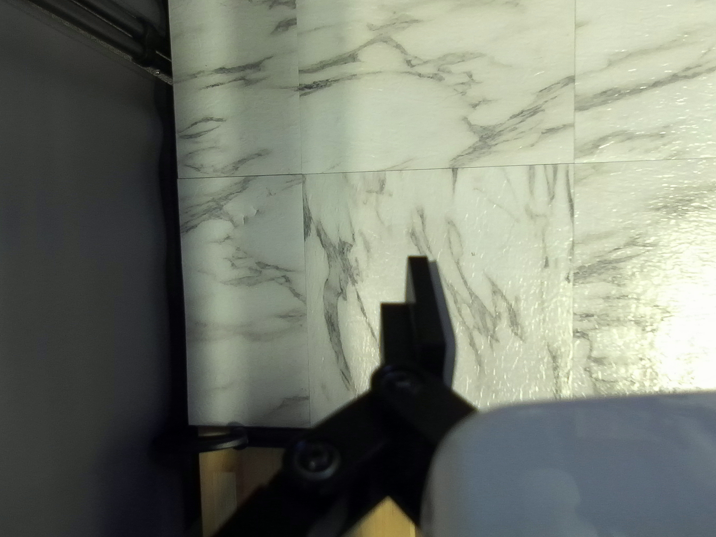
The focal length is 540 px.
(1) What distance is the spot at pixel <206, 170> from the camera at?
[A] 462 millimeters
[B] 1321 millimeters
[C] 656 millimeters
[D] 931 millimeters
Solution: C
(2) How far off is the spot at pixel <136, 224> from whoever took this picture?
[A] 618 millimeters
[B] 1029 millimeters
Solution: A
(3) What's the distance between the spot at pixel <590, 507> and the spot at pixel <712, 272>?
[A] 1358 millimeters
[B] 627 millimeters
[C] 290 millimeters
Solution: B
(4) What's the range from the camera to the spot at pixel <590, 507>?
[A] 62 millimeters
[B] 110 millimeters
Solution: A
